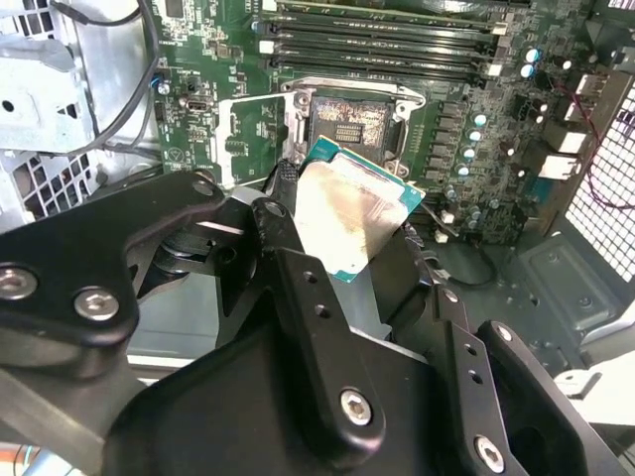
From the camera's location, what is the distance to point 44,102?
20.3 centimetres

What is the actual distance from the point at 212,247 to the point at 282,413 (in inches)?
2.10

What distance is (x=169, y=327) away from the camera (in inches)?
9.49

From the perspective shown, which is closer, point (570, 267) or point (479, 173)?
point (570, 267)

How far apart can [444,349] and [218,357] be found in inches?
2.07

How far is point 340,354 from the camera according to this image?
0.070 meters

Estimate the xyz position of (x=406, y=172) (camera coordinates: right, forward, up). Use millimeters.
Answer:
(71, 310, 50)

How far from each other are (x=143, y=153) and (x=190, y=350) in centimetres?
17.8

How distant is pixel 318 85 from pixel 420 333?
0.697ft

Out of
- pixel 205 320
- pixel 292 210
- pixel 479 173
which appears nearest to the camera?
pixel 292 210

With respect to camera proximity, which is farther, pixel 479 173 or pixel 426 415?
pixel 479 173

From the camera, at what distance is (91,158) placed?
0.321 meters

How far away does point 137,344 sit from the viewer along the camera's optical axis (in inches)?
8.85

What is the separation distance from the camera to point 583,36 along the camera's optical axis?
25.3cm

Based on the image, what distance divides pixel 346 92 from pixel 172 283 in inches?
8.53

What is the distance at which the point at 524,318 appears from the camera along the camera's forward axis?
0.275 meters

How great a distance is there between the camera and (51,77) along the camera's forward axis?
0.196m

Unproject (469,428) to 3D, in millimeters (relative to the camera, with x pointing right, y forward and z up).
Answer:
(27, 69, -34)

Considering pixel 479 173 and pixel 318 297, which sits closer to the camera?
pixel 318 297

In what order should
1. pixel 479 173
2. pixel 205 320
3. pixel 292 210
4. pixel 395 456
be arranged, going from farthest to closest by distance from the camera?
pixel 479 173
pixel 205 320
pixel 292 210
pixel 395 456

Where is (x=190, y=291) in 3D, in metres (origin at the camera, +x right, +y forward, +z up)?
(-0.087, 0.276, -0.039)

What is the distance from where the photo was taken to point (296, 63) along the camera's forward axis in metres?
0.265

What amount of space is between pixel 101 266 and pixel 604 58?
31.0cm
